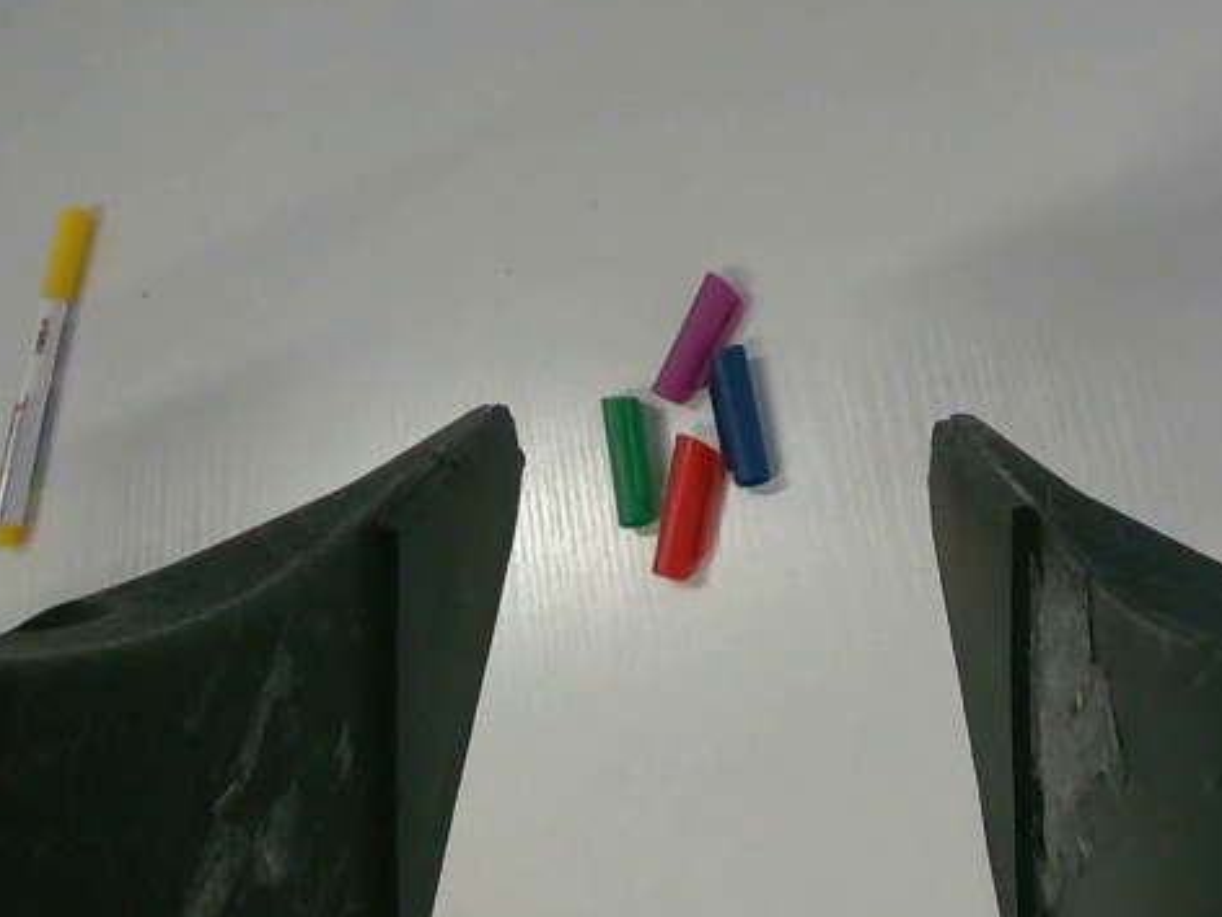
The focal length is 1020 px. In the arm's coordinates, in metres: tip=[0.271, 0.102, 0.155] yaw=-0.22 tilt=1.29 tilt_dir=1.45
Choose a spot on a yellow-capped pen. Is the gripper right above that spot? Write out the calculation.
Yellow-capped pen: at (9, 514)
Going straight down, the gripper lands at: (927, 570)
Offset right in the picture ≈ -0.340 m
Offset up in the picture ≈ 0.033 m
Picture right, in the arm's axes = (cos(yaw), sin(yaw)) = (cos(-0.22), sin(-0.22)) = (0.976, -0.218)
Picture up, in the arm's axes = (-sin(yaw), cos(yaw)) = (0.218, 0.976)
Move = offset right × picture right + offset up × picture up = -0.340 × (0.976, -0.218) + 0.033 × (0.218, 0.976) = (-0.325, 0.106) m
Goal = tip + move = (0.271, 0.102) + (-0.325, 0.106) = (-0.054, 0.208) m
Distance to move = √((-0.325)² + 0.106²) = 0.342 m
Lined up (within 0.02 m)? 0.342 ≥ 0.02, so no
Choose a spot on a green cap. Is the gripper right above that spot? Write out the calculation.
Green cap: at (625, 415)
Going straight down, the gripper lands at: (927, 570)
Offset right in the picture ≈ -0.087 m
Offset up in the picture ≈ 0.048 m
Picture right, in the arm's axes = (cos(yaw), sin(yaw)) = (cos(-0.22), sin(-0.22)) = (0.976, -0.218)
Picture up, in the arm's axes = (-sin(yaw), cos(yaw)) = (0.218, 0.976)
Move = offset right × picture right + offset up × picture up = -0.087 × (0.976, -0.218) + 0.048 × (0.218, 0.976) = (-0.074, 0.066) m
Goal = tip + move = (0.271, 0.102) + (-0.074, 0.066) = (0.197, 0.168) m
Distance to move = √((-0.074)² + 0.066²) = 0.099 m
Lined up (within 0.02 m)? 0.099 ≥ 0.02, so no
